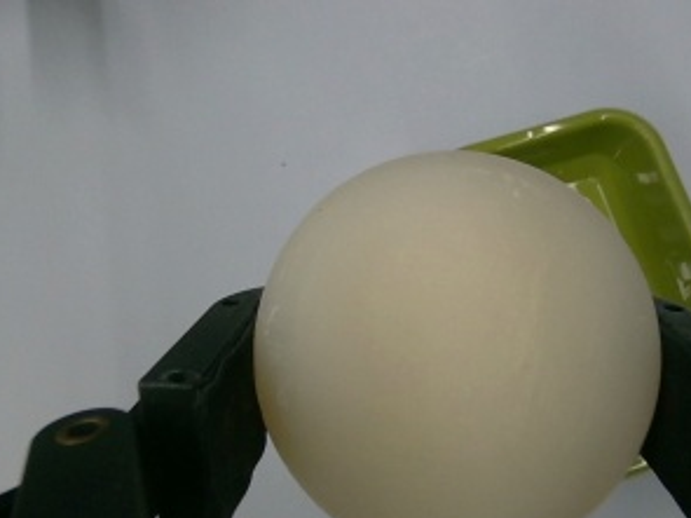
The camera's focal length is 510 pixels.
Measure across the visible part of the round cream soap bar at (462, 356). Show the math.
Real size ≈ 6.3 cm
Edges: (256, 356), (659, 356)
Apparent size = 659 − 256 = 403 px
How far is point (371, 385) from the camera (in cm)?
7.3
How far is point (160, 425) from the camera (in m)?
0.065
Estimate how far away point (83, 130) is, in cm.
26.1
